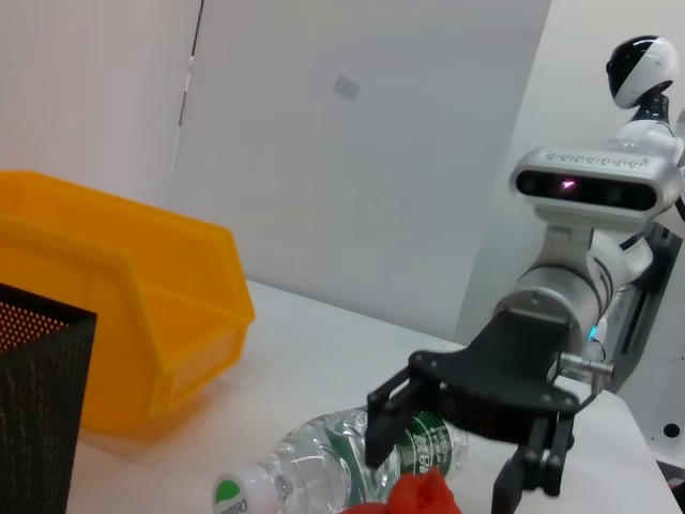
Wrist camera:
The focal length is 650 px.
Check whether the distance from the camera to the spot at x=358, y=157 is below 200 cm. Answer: yes
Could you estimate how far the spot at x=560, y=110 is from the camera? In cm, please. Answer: It's about 231.9 cm away.
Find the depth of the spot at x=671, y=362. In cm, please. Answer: The spot at x=671, y=362 sits about 186.1 cm away.
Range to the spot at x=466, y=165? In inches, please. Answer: The camera is 30.5 in from the spot at x=466, y=165.
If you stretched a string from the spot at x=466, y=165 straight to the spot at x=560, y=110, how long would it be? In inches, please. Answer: 67.8 in or so.
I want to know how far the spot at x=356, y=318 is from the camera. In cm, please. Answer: 77.4 cm from the camera.
